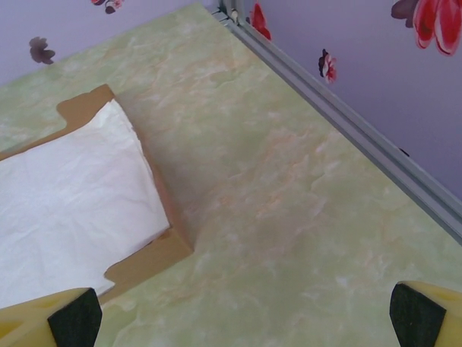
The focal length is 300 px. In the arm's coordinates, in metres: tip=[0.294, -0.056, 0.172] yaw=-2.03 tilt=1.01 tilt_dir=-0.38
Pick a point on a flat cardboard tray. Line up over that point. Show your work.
Flat cardboard tray: at (157, 247)
Going straight down, the gripper lands at: (274, 342)
Error right in the image ≈ -0.082 m
Error up in the image ≈ 0.063 m
Image right, in the arm's axes = (cos(yaw), sin(yaw)) = (cos(-2.03), sin(-2.03)) = (-0.443, -0.896)
Image up, in the arm's axes = (-sin(yaw), cos(yaw)) = (0.896, -0.443)
Move = error right * image right + error up * image up = -0.082 * (-0.443, -0.896) + 0.063 * (0.896, -0.443) = (0.093, 0.046) m
Target = tip + move = (0.294, -0.056) + (0.093, 0.046) = (0.387, -0.010) m
Distance to move = sqrt(0.093^2 + 0.046^2) = 0.104 m
Lined up to begin with (within 0.02 m)? 0.104 >= 0.02, so no
